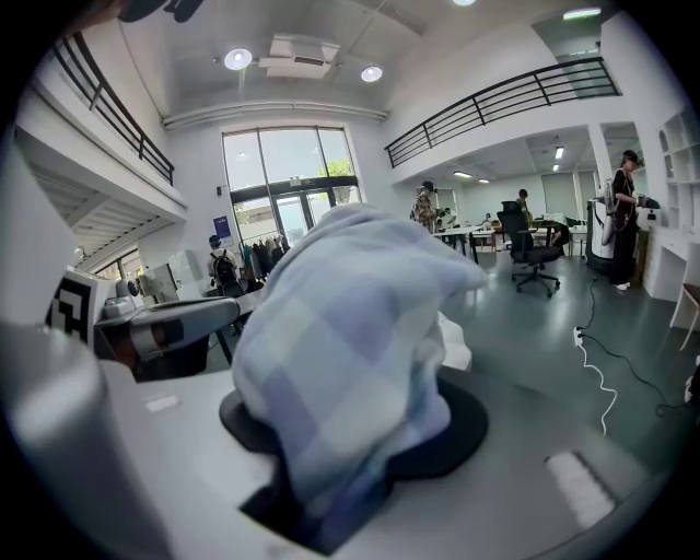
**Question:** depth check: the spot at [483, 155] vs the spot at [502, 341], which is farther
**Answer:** the spot at [483, 155]

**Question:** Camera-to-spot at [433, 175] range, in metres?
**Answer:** 4.71 meters

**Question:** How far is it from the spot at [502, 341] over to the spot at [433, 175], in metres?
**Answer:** 5.58 meters

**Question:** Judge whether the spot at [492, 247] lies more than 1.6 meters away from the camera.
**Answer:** yep

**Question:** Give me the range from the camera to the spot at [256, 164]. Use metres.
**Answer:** 3.17 meters

